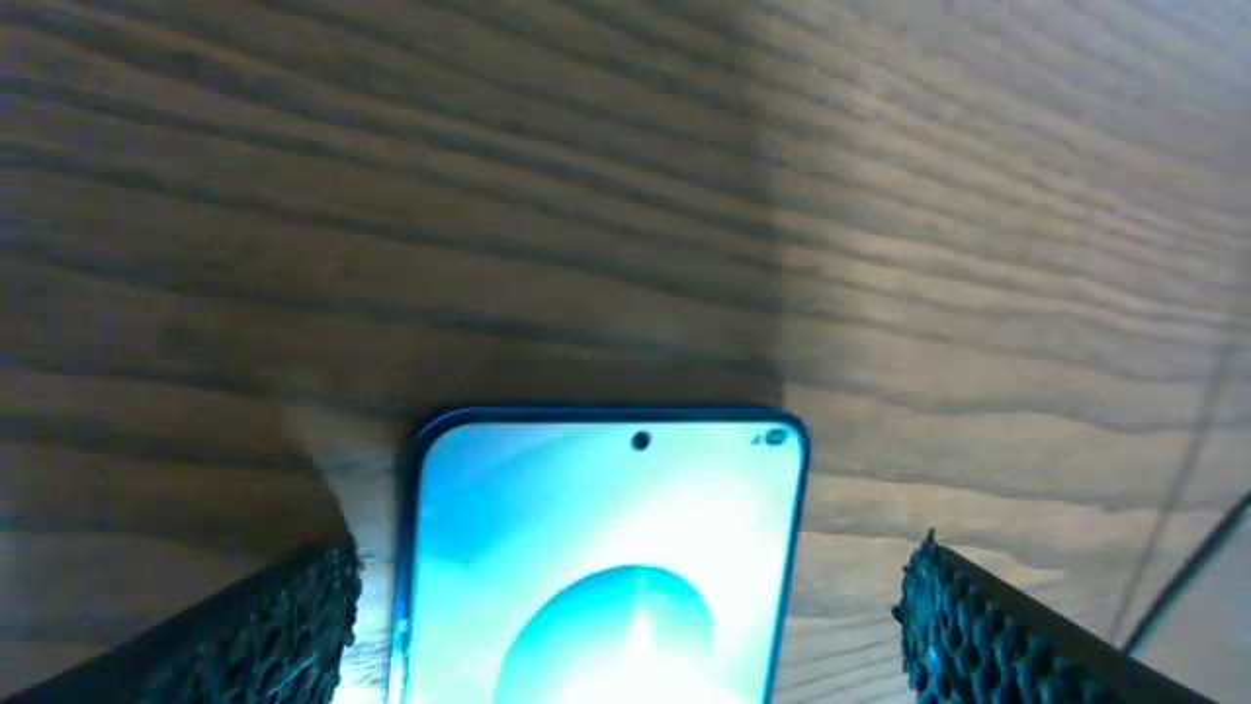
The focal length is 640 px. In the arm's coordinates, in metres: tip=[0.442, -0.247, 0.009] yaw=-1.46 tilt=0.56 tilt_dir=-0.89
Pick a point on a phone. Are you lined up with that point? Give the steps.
Phone: pixel (601, 519)
Going straight down, the gripper lands at: (587, 541)
Error right in the image ~ 0.002 m
Error up in the image ~ 0.003 m
Image right, in the arm's axes = (cos(yaw), sin(yaw)) = (cos(-1.46), sin(-1.46)) = (0.111, -0.994)
Image up, in the arm's axes = (-sin(yaw), cos(yaw)) = (0.994, 0.111)
Move = error right * image right + error up * image up = 0.002 * (0.111, -0.994) + 0.003 * (0.994, 0.111) = (0.003, -0.002) m
New position = tip + move = (0.442, -0.247) + (0.003, -0.002) = (0.445, -0.249) m
Length of the move = sqrt(0.003**2 + (-0.002)**2) = 0.004 m
Lined up (within 0.02 m)? 0.004 < 0.02, so yes
